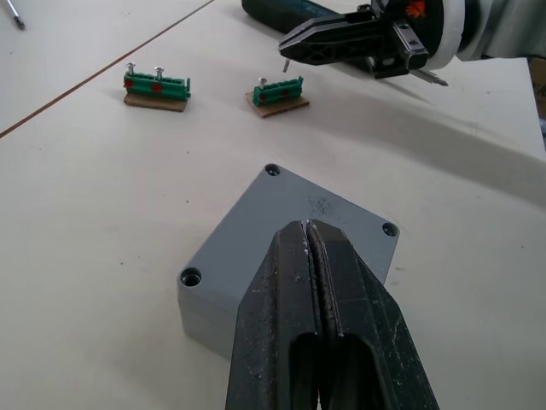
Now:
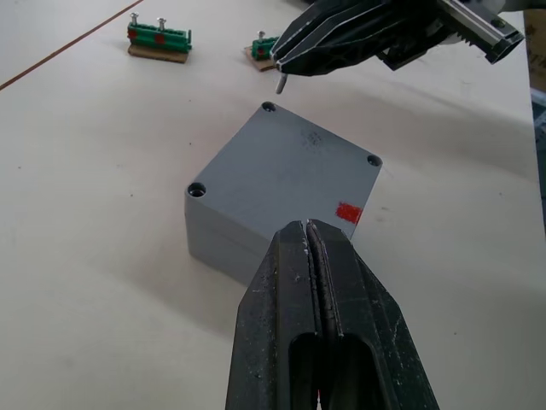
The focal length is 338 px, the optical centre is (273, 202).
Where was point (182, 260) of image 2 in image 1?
[177, 340]
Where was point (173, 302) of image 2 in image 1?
[165, 395]
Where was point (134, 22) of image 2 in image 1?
[131, 72]
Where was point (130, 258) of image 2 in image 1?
[118, 340]
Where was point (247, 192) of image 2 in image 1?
[249, 276]
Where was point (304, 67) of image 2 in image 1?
moved
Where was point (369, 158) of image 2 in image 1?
[385, 226]
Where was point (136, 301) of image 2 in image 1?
[122, 394]
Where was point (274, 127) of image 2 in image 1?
[278, 194]
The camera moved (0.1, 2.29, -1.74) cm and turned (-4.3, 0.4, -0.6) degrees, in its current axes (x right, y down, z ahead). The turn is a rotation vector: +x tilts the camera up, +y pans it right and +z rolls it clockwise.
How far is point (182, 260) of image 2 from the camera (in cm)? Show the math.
Match in image 1: (177, 340)
Lens distortion: small
Corrected for the turn = (177, 340) rotated by (4.3, -0.4, 0.6) degrees = (176, 310)
Parallax in y = 310 - 260 = 50 px
Pixels from centre = 310 - 202 = 108 px
Depth = (focal length * move down - pixels from centre * move ahead) / parallax = (338 * 2.29 - 108 * (-1.74)) / 50 = (774.02 - (-187.92)) / 50 = 961.94 / 50 = 19.2 cm
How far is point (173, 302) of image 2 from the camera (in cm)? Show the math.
Match in image 1: (165, 395)
Lens distortion: small
Corrected for the turn = (165, 395) rotated by (4.3, -0.4, 0.6) degrees = (165, 362)
Parallax in y = 362 - 302 = 60 px
Pixels from centre = 362 - 202 = 160 px
Depth = (focal length * move down - pixels from centre * move ahead) / parallax = (338 * 2.29 - 160 * (-1.74)) / 60 = (774.02 - (-278.4)) / 60 = 1052.42 / 60 = 17.5 cm
